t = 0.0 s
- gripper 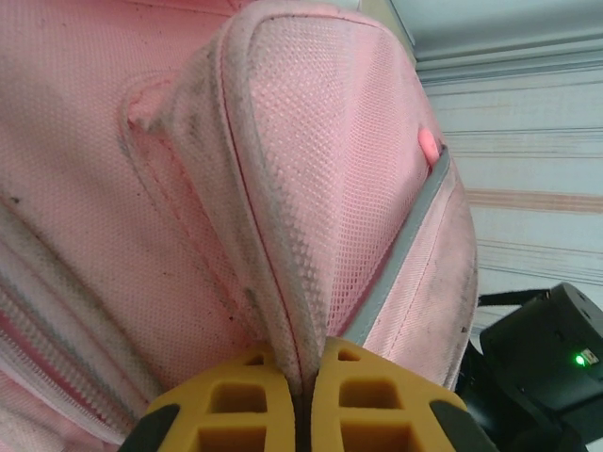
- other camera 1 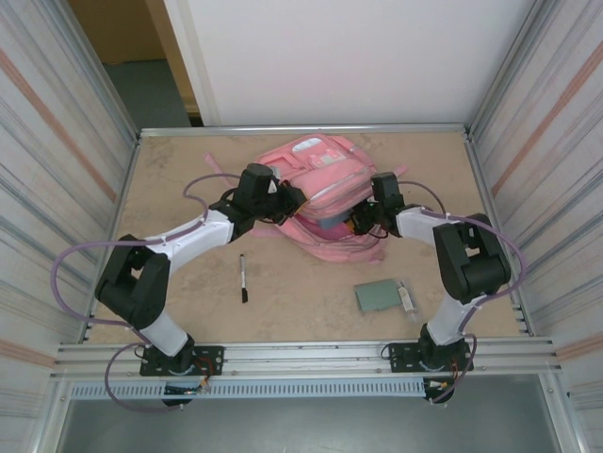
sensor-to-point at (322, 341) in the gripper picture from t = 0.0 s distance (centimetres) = 7.6
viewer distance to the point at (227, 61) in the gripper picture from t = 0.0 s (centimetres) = 7.0
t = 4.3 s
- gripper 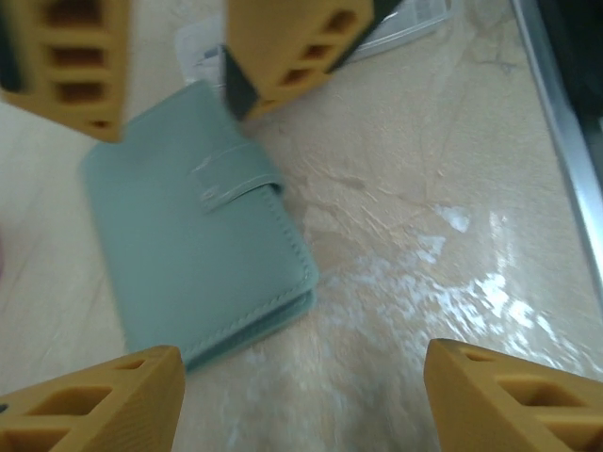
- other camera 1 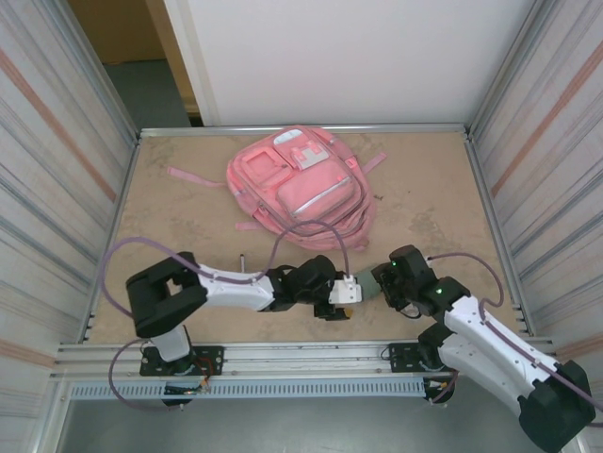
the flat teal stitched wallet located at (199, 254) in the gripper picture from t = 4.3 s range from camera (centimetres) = 13.2
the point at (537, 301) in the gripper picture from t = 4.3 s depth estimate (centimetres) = 12.6
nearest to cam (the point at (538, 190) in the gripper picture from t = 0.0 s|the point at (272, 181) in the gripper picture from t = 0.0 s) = point at (272, 181) in the gripper picture from t = 0.0 s
